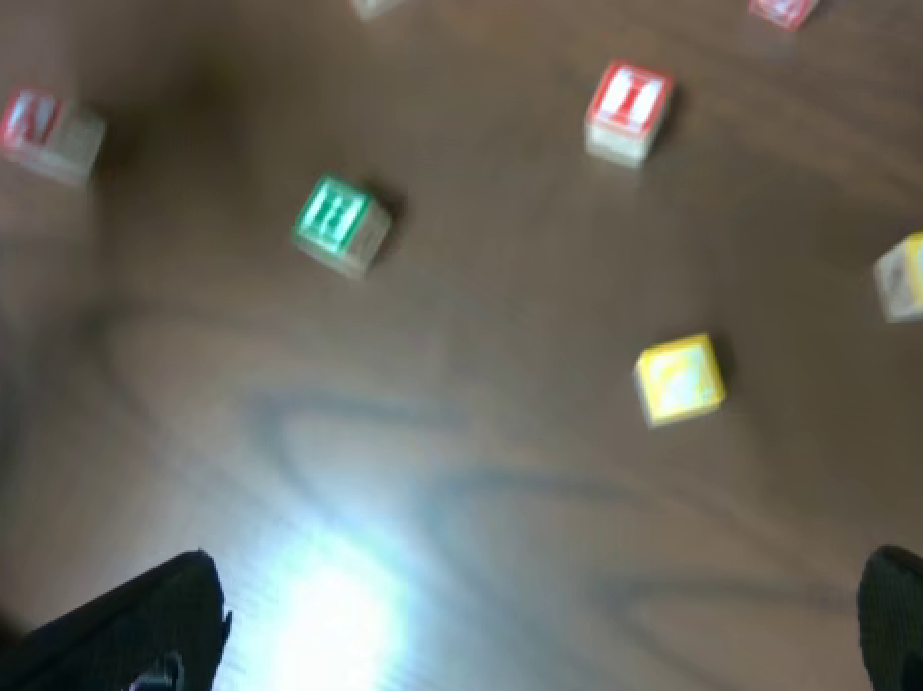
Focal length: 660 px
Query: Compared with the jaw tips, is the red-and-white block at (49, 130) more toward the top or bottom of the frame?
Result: top
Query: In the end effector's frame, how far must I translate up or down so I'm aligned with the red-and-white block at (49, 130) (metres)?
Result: up: 0.040
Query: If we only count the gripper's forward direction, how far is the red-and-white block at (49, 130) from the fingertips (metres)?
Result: 0.282
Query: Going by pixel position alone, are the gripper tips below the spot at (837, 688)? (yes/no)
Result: no
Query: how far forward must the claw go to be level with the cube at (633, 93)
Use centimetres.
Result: 25.5
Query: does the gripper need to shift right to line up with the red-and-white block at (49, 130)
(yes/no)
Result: no
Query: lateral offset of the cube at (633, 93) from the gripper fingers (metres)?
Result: right: 0.045
